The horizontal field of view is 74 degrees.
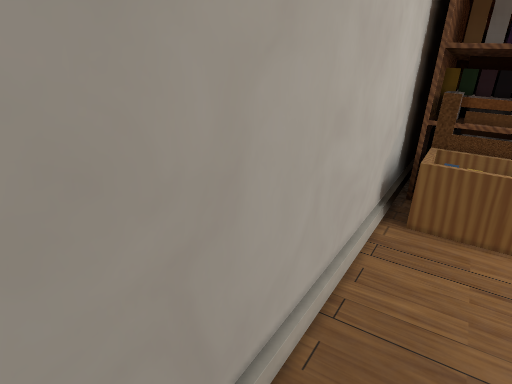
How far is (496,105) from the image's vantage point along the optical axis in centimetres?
202.0

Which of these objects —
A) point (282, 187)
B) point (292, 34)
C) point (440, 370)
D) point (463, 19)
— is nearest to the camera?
point (292, 34)

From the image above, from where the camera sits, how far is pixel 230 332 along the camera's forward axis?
2.401 ft

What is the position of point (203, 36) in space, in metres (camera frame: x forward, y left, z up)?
(0.459, 0.071, 0.211)

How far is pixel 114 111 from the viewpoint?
1.212ft

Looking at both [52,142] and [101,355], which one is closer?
[52,142]

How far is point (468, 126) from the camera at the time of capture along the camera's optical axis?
6.685 feet

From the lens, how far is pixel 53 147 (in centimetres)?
32.3

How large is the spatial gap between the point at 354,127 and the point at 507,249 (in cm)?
113.2

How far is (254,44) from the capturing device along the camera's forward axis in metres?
0.565

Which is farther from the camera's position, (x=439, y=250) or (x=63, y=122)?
(x=439, y=250)

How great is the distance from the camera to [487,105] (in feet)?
6.701

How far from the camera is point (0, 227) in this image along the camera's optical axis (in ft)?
0.982

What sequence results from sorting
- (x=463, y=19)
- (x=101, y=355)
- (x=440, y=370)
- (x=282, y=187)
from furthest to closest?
(x=463, y=19) > (x=440, y=370) > (x=282, y=187) > (x=101, y=355)

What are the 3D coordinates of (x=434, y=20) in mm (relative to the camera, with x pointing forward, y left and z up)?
(2271, -1199, 1152)

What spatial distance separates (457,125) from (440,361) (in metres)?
1.544

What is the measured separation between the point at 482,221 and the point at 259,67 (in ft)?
5.309

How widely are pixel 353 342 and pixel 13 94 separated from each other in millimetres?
1098

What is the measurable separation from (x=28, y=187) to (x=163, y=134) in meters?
0.170

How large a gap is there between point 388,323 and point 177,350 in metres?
0.856

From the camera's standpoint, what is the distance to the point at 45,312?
354 mm

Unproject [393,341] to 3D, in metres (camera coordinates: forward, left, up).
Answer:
(1.090, -0.443, -0.482)

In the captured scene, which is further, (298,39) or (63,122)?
(298,39)
